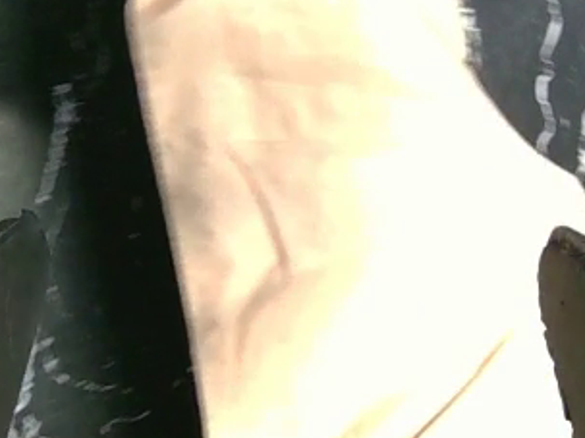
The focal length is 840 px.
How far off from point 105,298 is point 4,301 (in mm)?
77

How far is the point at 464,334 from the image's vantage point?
20.5 centimetres

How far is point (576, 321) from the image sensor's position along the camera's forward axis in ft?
0.423

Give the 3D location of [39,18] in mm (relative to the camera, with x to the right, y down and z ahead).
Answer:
(-53, -42, 172)

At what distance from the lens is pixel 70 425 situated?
216 mm

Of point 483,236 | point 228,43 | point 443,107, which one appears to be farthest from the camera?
point 483,236

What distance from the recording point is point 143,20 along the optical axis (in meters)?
0.144

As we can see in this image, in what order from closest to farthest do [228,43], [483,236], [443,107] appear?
1. [228,43]
2. [443,107]
3. [483,236]

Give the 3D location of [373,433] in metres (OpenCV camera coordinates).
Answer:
(0.019, 0.050, 0.204)

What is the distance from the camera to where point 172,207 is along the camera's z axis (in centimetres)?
15.9

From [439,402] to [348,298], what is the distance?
0.044 meters

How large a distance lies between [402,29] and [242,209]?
4.7 centimetres

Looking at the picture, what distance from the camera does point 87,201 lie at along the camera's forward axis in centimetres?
19.5

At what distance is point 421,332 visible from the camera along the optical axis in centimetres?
19.8

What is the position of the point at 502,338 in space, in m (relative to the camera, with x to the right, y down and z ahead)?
(0.053, 0.029, 0.212)

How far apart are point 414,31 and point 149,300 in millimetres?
100

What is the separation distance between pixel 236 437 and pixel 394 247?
5.5 centimetres

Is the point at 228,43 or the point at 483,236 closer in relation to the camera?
the point at 228,43

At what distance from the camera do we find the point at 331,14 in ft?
0.505

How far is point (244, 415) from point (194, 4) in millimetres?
92

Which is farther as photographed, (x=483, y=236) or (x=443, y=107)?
(x=483, y=236)

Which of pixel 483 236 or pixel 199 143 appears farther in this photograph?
pixel 483 236

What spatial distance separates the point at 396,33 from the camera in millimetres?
161
